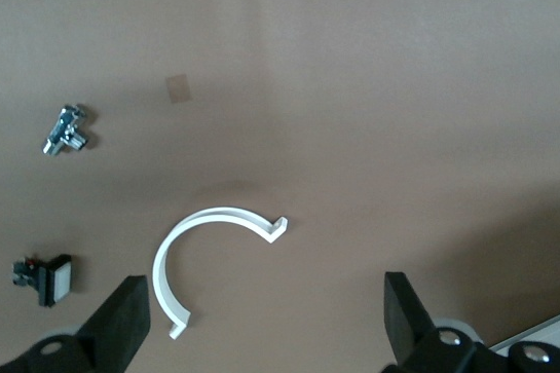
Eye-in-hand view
<question>What is the fingertip distance to the clip at pixel (x=177, y=235) (cm)? Round it.</question>
<answer>32 cm</answer>
